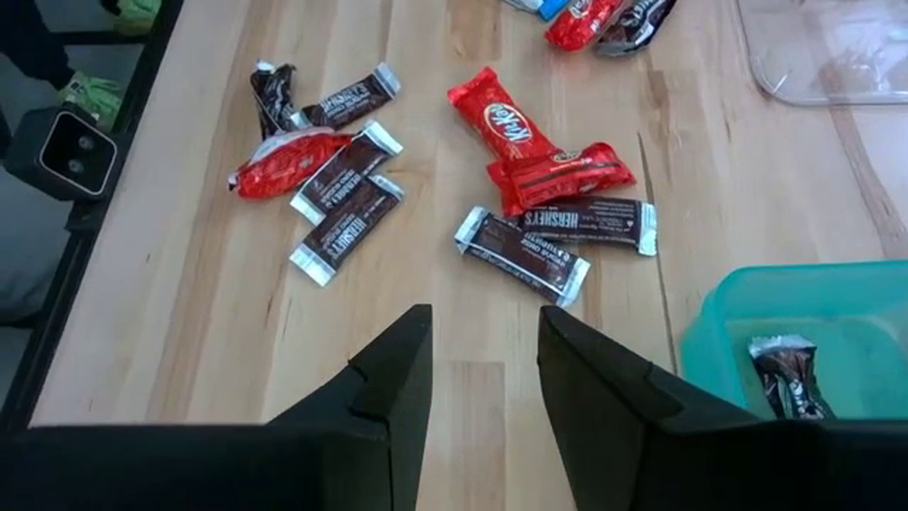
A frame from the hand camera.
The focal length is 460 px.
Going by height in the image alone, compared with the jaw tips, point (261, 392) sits lower.
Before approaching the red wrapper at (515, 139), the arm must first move 0.028 m to the right and 0.021 m up.
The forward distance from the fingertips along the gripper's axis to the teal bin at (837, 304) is 0.107 m.
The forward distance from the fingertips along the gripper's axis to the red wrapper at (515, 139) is 0.196 m.
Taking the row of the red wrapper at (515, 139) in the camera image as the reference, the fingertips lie below it.
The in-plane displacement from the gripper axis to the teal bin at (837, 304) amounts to 0.180 m to the right and 0.047 m down.
